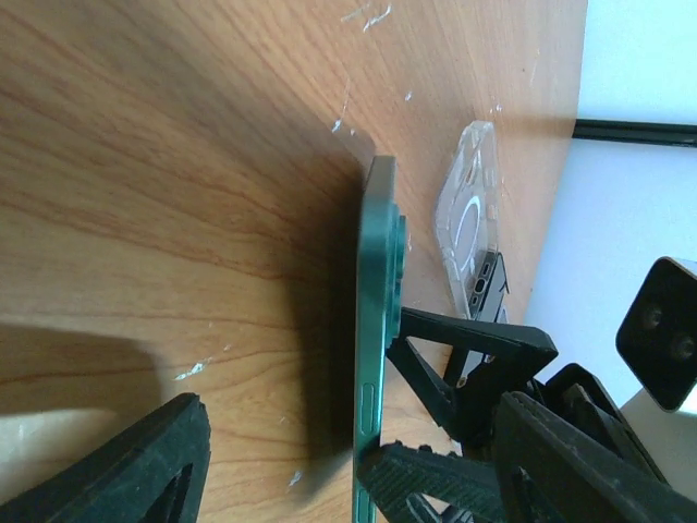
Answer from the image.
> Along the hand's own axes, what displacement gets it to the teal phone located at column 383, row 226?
0.8 centimetres to the right, 3.7 centimetres up, 2.5 centimetres forward
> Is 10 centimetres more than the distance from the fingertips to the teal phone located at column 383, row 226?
yes
